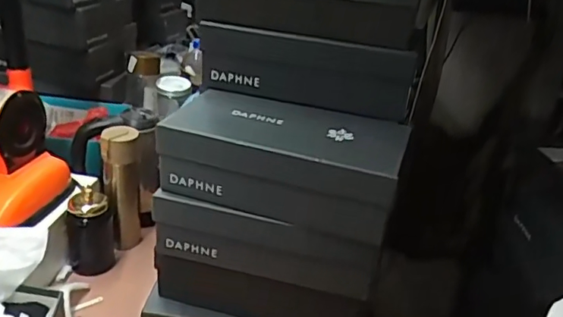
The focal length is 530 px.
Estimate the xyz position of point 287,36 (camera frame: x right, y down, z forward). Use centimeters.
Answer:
(0.9, -16.1, 70.9)

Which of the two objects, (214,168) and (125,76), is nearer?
(214,168)

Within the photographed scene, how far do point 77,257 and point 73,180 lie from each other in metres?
0.15

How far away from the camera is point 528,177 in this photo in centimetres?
111.9

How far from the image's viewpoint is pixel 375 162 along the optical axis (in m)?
0.62

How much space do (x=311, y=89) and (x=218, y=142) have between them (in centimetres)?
16.3

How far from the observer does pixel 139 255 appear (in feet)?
3.40

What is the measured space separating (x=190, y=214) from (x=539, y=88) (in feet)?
2.48

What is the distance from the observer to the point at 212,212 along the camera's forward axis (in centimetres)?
68.0

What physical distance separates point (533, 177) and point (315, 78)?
2.115 feet

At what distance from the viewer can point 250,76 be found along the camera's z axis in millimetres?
743

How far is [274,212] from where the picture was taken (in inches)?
25.59

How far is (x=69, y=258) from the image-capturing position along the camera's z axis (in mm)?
948

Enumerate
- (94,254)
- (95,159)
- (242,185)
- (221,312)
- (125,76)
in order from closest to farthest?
(242,185) → (221,312) → (94,254) → (95,159) → (125,76)

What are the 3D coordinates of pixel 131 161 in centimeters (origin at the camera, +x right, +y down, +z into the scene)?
(-26.3, 0.5, 93.8)

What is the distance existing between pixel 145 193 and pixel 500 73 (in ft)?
2.50

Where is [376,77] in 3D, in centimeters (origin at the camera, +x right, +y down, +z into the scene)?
(11.9, -10.1, 66.9)

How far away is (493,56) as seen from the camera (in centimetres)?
103.7

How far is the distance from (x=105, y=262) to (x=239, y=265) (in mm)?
401

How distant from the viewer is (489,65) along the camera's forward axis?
104.6 cm

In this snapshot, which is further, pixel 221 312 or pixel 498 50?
pixel 498 50

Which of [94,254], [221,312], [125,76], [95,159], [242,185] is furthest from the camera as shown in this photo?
[125,76]
